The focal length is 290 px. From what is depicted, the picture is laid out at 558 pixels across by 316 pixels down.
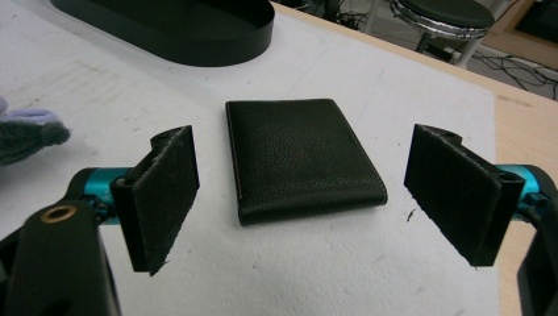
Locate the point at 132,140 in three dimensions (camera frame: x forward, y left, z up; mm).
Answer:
(209, 107, 13)

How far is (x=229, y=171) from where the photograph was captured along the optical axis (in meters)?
0.202

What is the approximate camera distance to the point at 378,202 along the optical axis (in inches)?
7.35

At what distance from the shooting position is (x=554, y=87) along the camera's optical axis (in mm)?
1827

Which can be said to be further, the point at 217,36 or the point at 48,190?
the point at 217,36

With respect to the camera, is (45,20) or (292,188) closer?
(292,188)

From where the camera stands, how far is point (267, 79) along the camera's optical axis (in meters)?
0.284

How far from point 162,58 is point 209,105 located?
0.089 m

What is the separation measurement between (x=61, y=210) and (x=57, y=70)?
25.4 centimetres

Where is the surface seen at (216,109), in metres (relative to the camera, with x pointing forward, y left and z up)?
(0.244, 0.053, 0.041)

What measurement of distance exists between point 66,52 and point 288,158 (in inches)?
9.70

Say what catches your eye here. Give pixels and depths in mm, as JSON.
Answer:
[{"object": "wallet", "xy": [303, 158], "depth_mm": 200}]

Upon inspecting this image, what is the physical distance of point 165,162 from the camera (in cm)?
8.2

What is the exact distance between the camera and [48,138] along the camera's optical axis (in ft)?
0.554

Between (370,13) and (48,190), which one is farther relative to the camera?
(370,13)

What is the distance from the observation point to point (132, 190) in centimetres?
6.8

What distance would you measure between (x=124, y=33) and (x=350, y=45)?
26.0cm

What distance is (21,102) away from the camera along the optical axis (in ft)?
0.725
